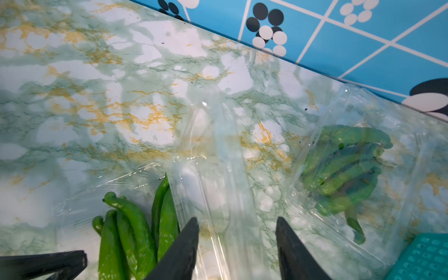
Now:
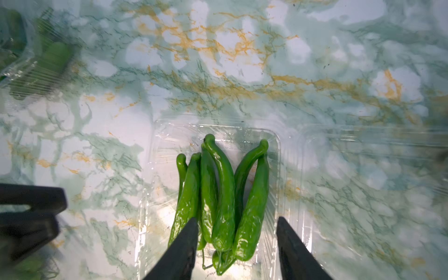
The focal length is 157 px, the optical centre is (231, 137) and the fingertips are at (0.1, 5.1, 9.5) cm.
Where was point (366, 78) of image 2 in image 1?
[248, 130]
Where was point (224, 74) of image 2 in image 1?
[140, 141]
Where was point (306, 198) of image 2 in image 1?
[219, 233]
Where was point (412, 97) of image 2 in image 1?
[278, 139]
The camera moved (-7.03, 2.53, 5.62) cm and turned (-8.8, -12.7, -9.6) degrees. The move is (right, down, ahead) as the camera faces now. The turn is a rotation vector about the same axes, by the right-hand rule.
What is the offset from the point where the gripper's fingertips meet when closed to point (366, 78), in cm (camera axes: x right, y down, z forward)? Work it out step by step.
Same point in image 1: (248, 130)
Lens distortion: small
With the camera's turn undone = (248, 130) rotated by (8.8, 12.7, 9.6) degrees = (288, 111)
Parallax in x = 288 - 366 = -78 px
Pixels from centre = 288 - 231 = 57 px
Depth = (focal length * move right - pixels from centre * move ahead) / parallax = (157 * (-7.03) - 57 * 5.62) / (-78) = (-1103.71 - 320.34) / (-78) = -1424.05 / (-78) = 18.3 cm
Right of the camera ~ 15.7 cm
Down from the camera ~ -6.4 cm
From the fingertips = (right, down, depth) - fingertips = (15.7, -6.4, 18.3) - (0.1, 5.1, 9.5) = (15.6, -11.5, 8.8) cm
Is that point where the fingertips would close? no
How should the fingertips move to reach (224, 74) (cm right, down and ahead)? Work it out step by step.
Same point in image 1: (140, 141)
Lens distortion: small
With the camera's turn undone = (140, 141) rotated by (8.8, 12.7, 9.6) degrees = (183, 106)
Parallax in x = 183 - 224 = -41 px
Pixels from centre = 183 - 231 = -48 px
Depth = (focal length * move right - pixels from centre * move ahead) / parallax = (157 * (-7.03) - (-48) * 5.62) / (-41) = (-1103.71 - (-269.76)) / (-41) = -833.95 / (-41) = 20.3 cm
Right of the camera ~ -0.9 cm
Down from the camera ~ -7.6 cm
From the fingertips = (right, down, depth) - fingertips = (-0.9, -7.6, 20.3) - (0.1, 5.1, 9.5) = (-1.0, -12.7, 10.8) cm
Is that point where the fingertips would close? no
